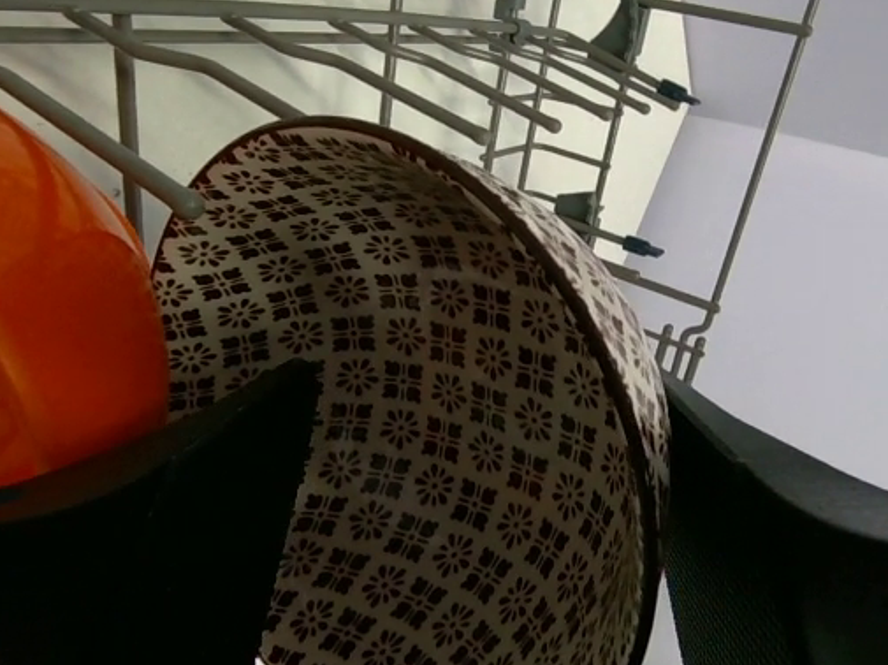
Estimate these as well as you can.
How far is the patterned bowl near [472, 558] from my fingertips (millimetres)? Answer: 44 millimetres
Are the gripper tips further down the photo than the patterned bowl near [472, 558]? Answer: no
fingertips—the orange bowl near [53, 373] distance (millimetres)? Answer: 79 millimetres
